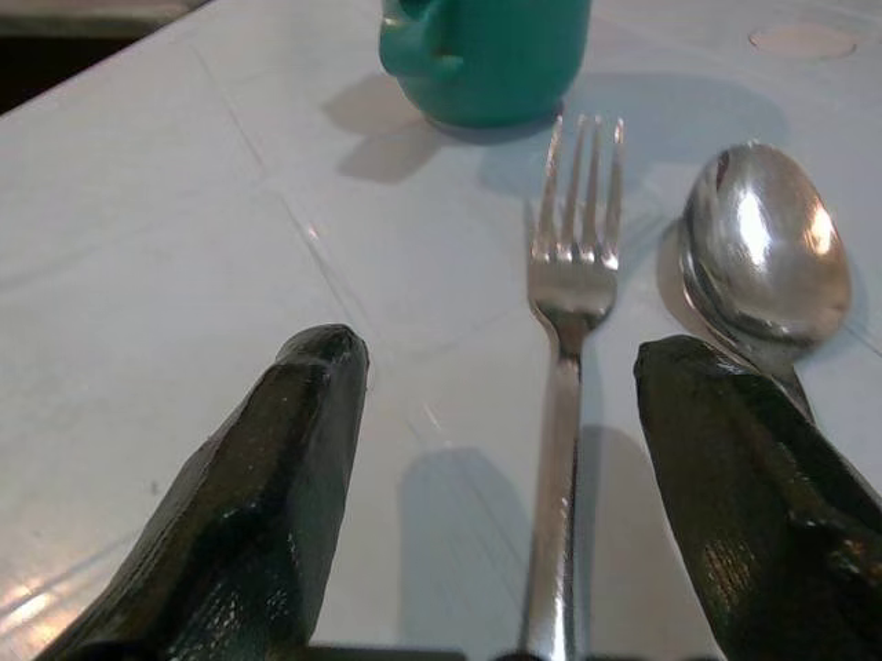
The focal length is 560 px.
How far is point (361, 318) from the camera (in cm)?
15.1
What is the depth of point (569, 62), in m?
0.201
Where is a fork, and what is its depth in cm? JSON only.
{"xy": [569, 357], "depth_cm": 13.5}
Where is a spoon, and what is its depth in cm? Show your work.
Pixel: (766, 263)
Opposite edges: (709, 329), (837, 231)
Span in the image = √((837 - 709)² + (329 - 231)²) = 161 px
Actual span ≈ 4.1 cm
Depth = focal length × actual span / span in the image = 560 × 4.1 / 161 = 14.3 cm
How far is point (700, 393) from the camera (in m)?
0.080
